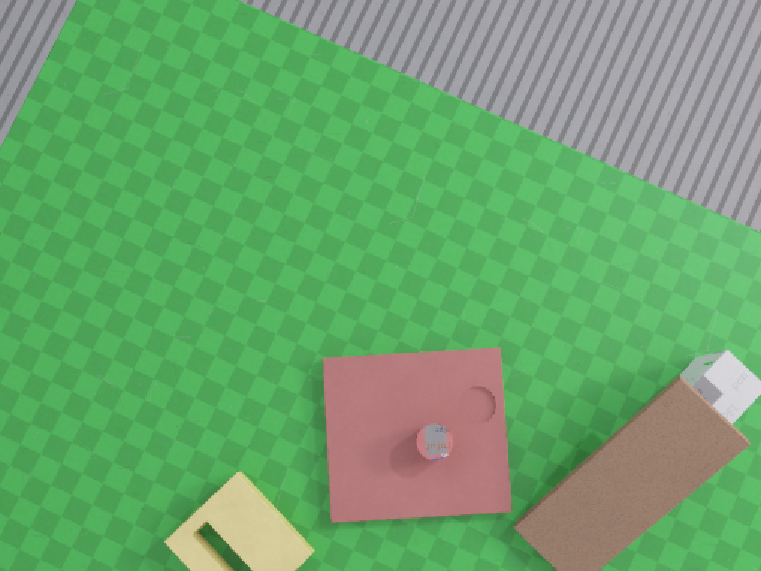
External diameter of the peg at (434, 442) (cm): 2.9
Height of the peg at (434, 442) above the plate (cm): 2.2
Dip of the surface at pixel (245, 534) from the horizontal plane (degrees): 0
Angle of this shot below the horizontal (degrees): 80
